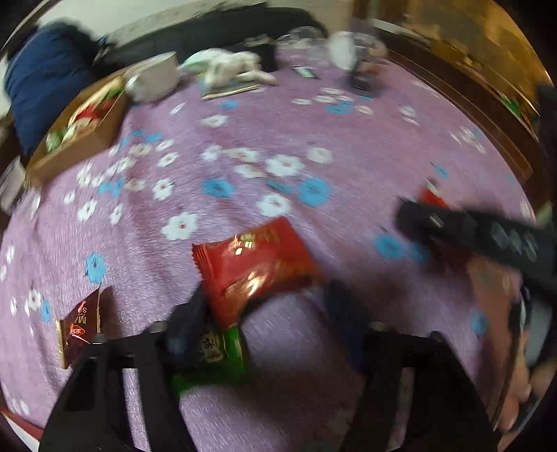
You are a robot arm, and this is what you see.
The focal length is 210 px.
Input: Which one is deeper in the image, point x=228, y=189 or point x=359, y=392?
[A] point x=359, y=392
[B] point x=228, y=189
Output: [B] point x=228, y=189
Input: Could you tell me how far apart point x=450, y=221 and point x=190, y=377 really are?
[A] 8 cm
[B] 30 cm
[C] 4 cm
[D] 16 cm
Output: [D] 16 cm
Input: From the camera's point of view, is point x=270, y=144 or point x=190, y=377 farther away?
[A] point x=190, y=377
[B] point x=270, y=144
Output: [B] point x=270, y=144
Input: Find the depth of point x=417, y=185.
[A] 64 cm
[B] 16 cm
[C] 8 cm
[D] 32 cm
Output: [B] 16 cm
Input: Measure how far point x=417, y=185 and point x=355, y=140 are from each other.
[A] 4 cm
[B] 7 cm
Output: [B] 7 cm
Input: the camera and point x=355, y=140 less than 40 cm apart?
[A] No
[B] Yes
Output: [B] Yes
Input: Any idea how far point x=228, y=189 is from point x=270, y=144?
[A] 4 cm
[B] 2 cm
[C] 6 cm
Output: [C] 6 cm
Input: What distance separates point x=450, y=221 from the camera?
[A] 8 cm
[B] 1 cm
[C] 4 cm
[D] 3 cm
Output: [A] 8 cm
